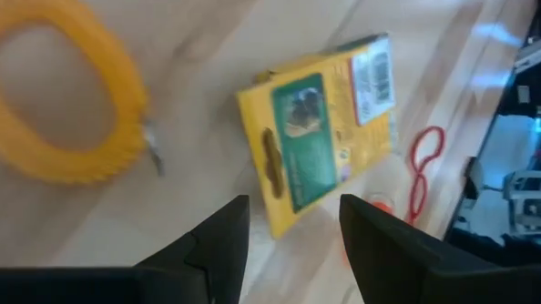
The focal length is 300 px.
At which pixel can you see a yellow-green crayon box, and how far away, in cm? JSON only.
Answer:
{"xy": [320, 148], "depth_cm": 14.6}

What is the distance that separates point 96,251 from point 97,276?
3.06 inches

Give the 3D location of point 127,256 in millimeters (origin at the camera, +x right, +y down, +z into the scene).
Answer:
(-52, 38, 106)

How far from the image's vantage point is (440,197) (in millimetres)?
294

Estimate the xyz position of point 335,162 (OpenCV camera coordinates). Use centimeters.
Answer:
(3.4, 0.6, 15.6)

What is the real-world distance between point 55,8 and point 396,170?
0.721 feet

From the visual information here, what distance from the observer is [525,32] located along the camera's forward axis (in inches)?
15.60

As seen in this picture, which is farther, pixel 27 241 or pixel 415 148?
pixel 415 148

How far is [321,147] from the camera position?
0.147 metres

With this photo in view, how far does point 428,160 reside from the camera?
0.850 feet

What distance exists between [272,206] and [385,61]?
0.111 meters

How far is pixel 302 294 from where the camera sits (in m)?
0.176

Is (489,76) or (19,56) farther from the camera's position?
(489,76)

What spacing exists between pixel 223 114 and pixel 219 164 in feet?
0.069

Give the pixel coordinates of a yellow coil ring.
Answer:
[50, 99]

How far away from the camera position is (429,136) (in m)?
0.255

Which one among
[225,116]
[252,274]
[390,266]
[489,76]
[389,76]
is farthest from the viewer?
[489,76]

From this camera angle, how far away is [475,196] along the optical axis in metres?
0.347

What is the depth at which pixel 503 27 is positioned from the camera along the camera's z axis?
33.5cm
